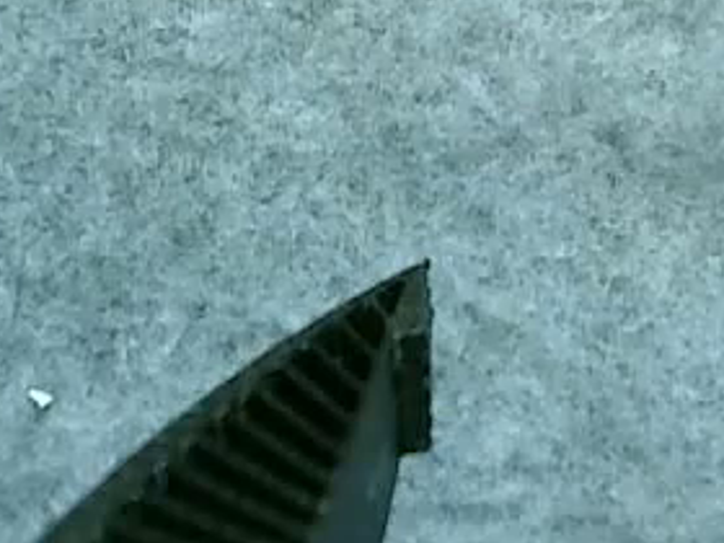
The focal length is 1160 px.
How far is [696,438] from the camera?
0.144m

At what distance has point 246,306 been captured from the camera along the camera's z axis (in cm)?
15.5

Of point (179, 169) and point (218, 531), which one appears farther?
point (179, 169)

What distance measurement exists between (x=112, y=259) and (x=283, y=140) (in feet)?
0.088

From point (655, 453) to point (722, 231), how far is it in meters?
0.030

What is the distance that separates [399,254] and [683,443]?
0.141 feet

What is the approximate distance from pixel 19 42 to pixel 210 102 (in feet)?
0.093

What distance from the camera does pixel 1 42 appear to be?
16.6 cm

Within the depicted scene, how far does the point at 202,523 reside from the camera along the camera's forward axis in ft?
0.309

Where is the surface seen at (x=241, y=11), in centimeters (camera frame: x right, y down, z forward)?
(-1.7, -3.6, 16.3)

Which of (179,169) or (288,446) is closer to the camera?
(288,446)

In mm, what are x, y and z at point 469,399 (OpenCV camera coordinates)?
(14, 16, 149)

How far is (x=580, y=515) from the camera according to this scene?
145 mm

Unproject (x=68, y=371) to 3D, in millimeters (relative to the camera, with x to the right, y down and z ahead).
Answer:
(-37, 12, 157)

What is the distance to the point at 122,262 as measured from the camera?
158mm

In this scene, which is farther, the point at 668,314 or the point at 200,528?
the point at 668,314

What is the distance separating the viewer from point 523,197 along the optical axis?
0.501ft

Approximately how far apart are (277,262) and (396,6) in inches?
1.53

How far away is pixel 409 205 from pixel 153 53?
0.042 metres

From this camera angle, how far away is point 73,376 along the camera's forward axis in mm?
157

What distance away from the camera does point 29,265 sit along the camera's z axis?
160 millimetres
